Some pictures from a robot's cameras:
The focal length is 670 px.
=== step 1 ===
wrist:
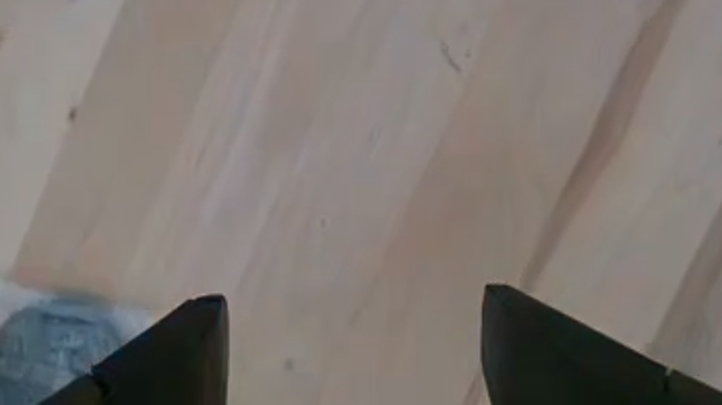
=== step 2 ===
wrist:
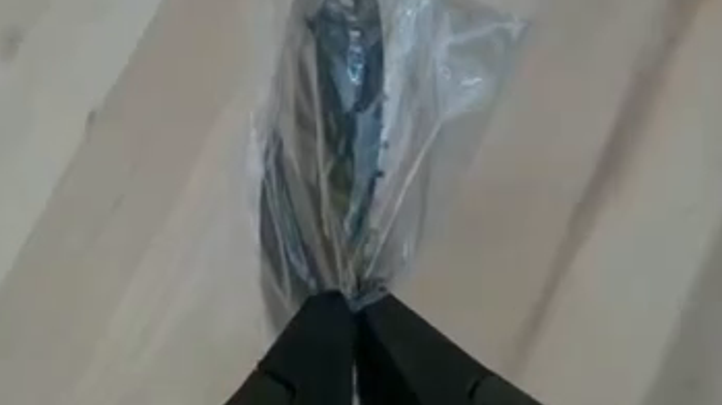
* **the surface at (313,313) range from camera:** 0.094 meters
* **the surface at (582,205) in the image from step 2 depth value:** 0.259 meters
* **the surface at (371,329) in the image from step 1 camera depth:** 0.252 meters
